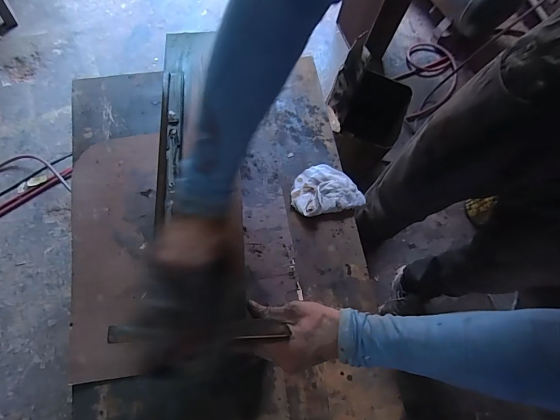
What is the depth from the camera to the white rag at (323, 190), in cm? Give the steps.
Opposite edges: (290, 197), (365, 198)
Physical size across the view ≈ 17.4 cm
Size in the image = sqrt((365 - 290)^2 + (198 - 197)^2) = 75 px
Focal length ≈ 320 px
Depth = focal length * physical size / size in the image = 320 * 17.4 / 75 = 74.2 cm
